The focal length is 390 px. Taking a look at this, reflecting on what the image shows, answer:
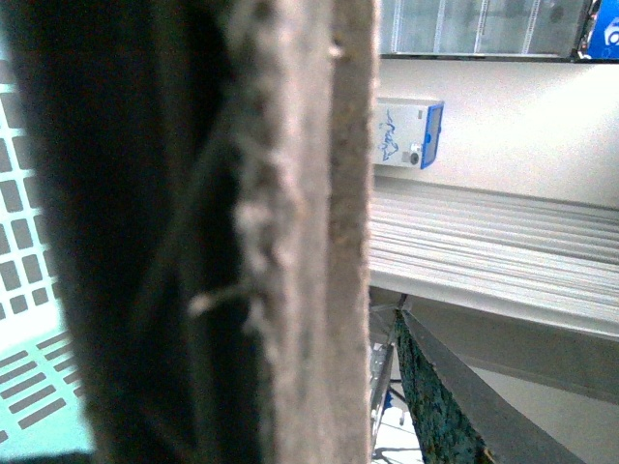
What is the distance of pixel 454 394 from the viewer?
0.07m

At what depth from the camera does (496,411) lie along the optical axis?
0.07 meters

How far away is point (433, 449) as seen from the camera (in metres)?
0.08

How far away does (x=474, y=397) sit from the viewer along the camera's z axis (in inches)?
2.70

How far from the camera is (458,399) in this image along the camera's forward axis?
6.8cm

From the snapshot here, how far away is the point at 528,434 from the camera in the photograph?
6.1cm

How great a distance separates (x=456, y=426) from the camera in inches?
2.70

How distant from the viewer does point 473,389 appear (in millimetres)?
71
